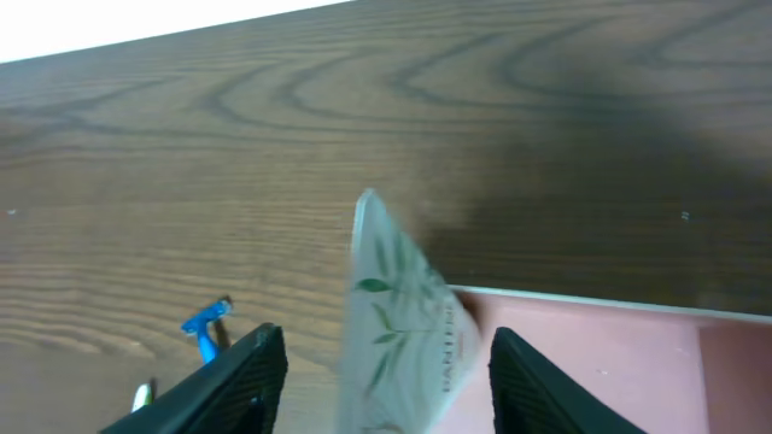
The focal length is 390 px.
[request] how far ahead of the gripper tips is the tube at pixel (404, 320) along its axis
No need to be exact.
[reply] about 2 centimeters
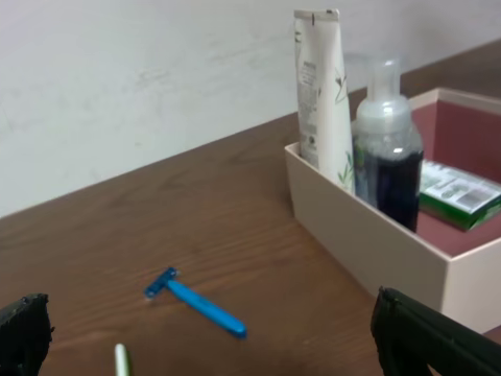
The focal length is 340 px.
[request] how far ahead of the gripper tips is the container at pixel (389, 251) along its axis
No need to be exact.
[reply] about 12 centimeters
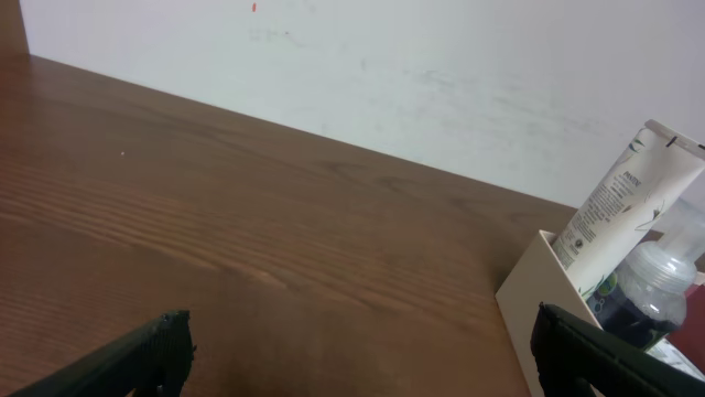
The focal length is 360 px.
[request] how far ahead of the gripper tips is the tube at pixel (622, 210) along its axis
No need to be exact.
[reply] about 18 centimeters
